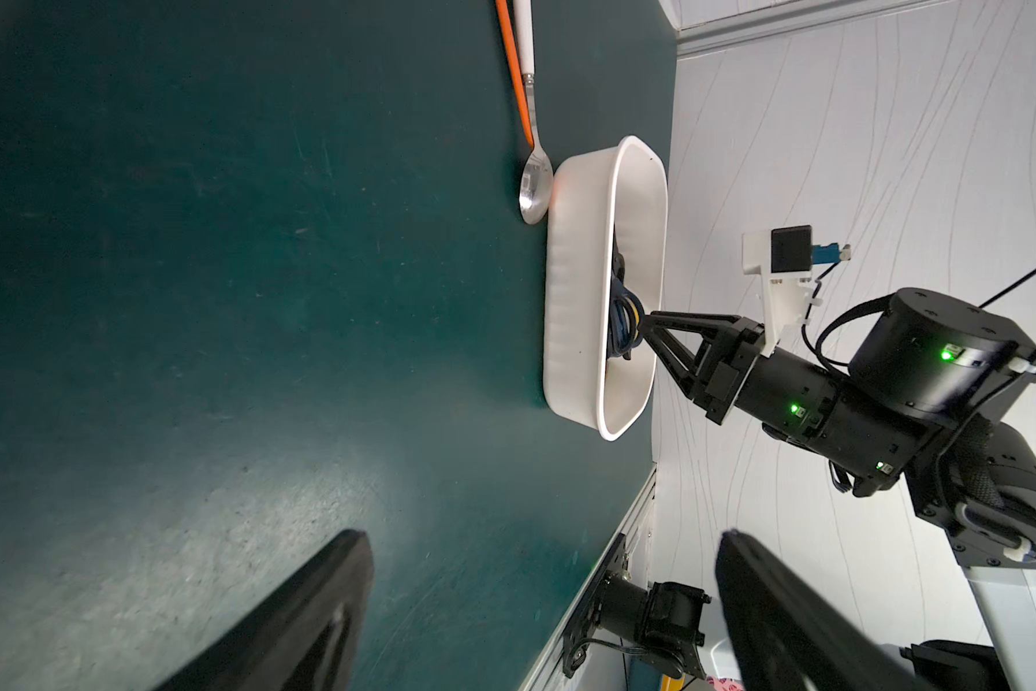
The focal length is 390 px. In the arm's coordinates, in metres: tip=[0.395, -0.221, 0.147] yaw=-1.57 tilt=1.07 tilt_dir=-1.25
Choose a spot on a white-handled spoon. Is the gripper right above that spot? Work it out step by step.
White-handled spoon: pixel (535, 186)
Spot straight below the gripper: (268, 436)
Error right in the image ~ 0.189 m
Error up in the image ~ 0.117 m
Image right, in the arm's axes = (cos(yaw), sin(yaw)) = (cos(-1.57), sin(-1.57)) = (0.001, -1.000)
Image up, in the arm's axes = (-sin(yaw), cos(yaw)) = (1.000, 0.001)
Move = error right * image right + error up * image up = 0.189 * (0.001, -1.000) + 0.117 * (1.000, 0.001) = (0.117, -0.189) m
Goal = tip + move = (0.395, -0.221) + (0.117, -0.189) = (0.512, -0.410) m
Length of the move = sqrt(0.117**2 + (-0.189)**2) = 0.222 m
Lined up (within 0.02 m)? 0.222 >= 0.02, so no
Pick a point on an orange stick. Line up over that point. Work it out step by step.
Orange stick: pixel (515, 78)
Spot straight below the gripper: (268, 436)
Error right in the image ~ 0.168 m
Error up in the image ~ 0.179 m
Image right, in the arm's axes = (cos(yaw), sin(yaw)) = (cos(-1.57), sin(-1.57)) = (0.001, -1.000)
Image up, in the arm's axes = (-sin(yaw), cos(yaw)) = (1.000, 0.001)
Move = error right * image right + error up * image up = 0.168 * (0.001, -1.000) + 0.179 * (1.000, 0.001) = (0.179, -0.168) m
Goal = tip + move = (0.395, -0.221) + (0.179, -0.168) = (0.574, -0.389) m
Length of the move = sqrt(0.179**2 + (-0.168)**2) = 0.245 m
Lined up to begin with (within 0.02 m)? 0.245 >= 0.02, so no
